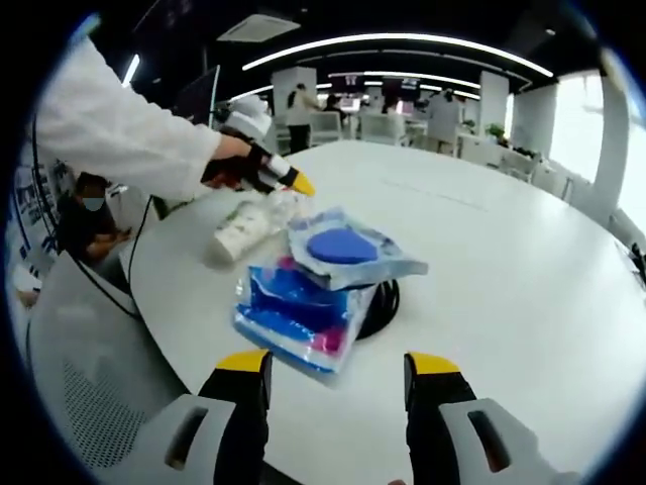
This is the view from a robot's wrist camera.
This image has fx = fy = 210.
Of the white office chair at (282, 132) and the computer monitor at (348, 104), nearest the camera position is the computer monitor.
